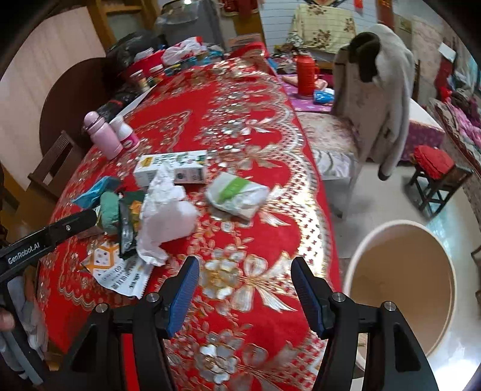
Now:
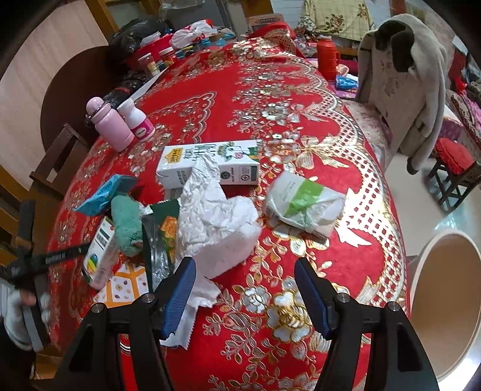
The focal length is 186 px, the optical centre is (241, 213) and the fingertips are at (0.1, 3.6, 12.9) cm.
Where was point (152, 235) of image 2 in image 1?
[124, 215]
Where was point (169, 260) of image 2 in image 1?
[134, 231]
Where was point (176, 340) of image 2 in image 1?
[133, 292]
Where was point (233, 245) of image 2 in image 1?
[172, 218]
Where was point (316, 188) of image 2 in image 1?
[243, 182]
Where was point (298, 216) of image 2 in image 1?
[226, 203]
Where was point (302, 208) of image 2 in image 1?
[229, 197]
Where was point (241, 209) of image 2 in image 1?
[174, 191]
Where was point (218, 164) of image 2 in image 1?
[174, 167]
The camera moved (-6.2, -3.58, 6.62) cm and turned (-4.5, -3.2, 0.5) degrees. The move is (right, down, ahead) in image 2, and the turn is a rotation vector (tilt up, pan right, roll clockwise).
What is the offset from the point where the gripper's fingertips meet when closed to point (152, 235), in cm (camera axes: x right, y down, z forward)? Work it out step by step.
Same point in image 1: (124, 215)
Lens distortion: too large to triangulate
Estimated depth ≈ 14.2 cm
Right of the camera ≈ -7.5 cm
Down from the camera ≈ 1.8 cm
From the fingertips = (right, down, depth) − fingertips = (-7.5, 1.8, 14.2) − (0.1, 3.6, 12.9) = (-7.6, -1.8, 1.3) cm
Between the fingers? no
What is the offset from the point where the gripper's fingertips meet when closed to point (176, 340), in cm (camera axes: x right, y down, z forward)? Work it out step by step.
Same point in image 1: (133, 292)
Lens distortion: too large to triangulate
Estimated depth ≈ 13.8 cm
Right of the camera ≈ -6.1 cm
Down from the camera ≈ 11.9 cm
From the fingertips = (right, down, depth) − fingertips = (-6.1, 11.9, 13.8) − (0.1, 3.6, 12.9) = (-6.2, 8.3, 0.9) cm
Between the fingers? no
